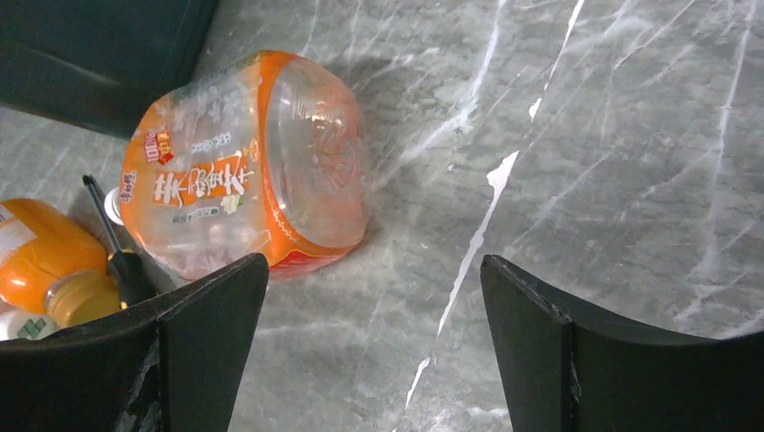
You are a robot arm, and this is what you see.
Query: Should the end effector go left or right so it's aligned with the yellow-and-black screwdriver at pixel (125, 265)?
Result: left
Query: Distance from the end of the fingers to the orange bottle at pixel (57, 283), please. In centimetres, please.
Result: 24.9 cm
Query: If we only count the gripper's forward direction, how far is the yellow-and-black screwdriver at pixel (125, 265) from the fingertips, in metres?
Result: 0.067 m
